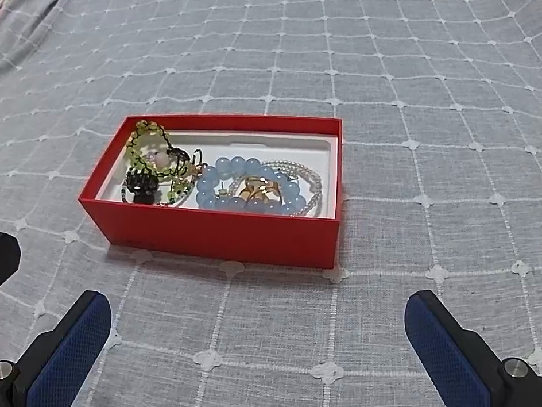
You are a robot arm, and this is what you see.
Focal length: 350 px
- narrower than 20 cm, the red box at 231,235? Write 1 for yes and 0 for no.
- 1
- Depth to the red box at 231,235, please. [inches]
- 9 in, roughly.
